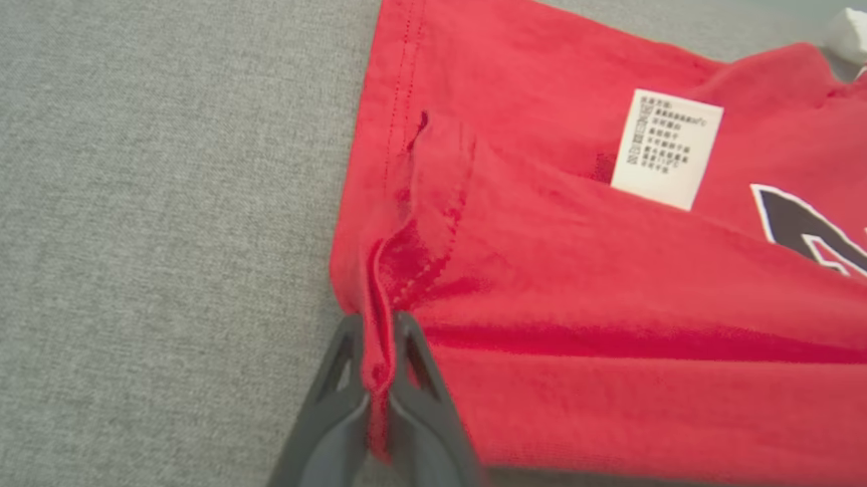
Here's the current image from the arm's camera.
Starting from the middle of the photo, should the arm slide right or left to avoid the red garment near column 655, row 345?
left
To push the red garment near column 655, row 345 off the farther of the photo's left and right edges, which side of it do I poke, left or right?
right
